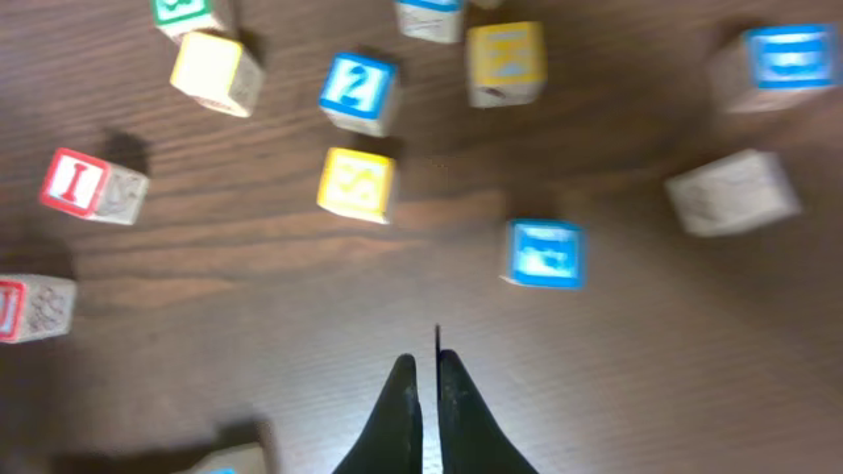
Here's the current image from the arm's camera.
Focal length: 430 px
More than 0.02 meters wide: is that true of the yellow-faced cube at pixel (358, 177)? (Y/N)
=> Y
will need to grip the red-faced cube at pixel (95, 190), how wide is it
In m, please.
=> 0.030
